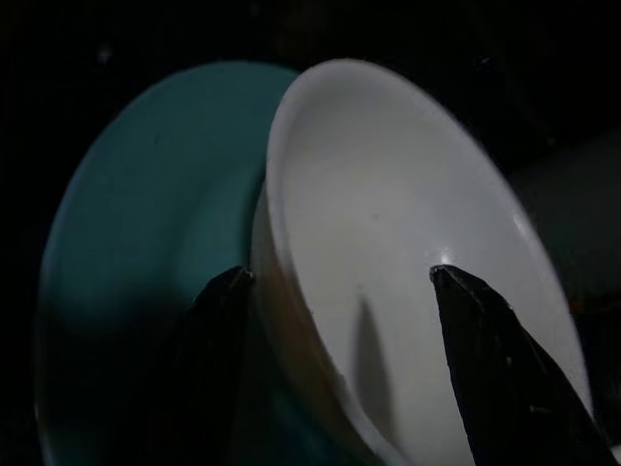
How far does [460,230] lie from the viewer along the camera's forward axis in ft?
0.68

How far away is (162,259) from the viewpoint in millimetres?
120

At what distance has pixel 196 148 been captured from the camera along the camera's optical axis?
0.465ft

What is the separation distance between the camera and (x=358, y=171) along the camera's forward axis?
189 millimetres

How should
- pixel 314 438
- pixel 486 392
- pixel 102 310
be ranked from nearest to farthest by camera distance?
pixel 486 392, pixel 102 310, pixel 314 438

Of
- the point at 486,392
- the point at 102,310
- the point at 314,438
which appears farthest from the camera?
the point at 314,438

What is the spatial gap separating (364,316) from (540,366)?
10.3 cm

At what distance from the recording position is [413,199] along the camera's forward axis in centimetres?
20.6

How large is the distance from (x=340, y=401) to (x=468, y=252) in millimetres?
134

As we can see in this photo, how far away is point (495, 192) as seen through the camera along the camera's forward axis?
0.20 meters

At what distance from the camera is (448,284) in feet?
0.33

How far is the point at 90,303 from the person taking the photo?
0.325 feet

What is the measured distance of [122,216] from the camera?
0.370 feet

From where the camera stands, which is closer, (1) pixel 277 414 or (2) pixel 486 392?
(2) pixel 486 392

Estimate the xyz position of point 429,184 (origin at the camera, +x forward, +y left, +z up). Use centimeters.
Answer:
(20.5, -5.9, 2.4)

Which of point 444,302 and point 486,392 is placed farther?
point 444,302

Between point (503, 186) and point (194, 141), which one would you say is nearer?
point (194, 141)

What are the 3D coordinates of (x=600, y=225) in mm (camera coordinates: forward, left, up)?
(267, -190, 5)

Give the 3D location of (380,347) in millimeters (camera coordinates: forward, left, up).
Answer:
(168, -29, -47)

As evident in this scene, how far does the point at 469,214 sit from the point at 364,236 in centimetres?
5.7

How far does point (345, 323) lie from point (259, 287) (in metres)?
0.06

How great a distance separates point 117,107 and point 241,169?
0.05 m

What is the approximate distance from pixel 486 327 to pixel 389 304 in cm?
10.4
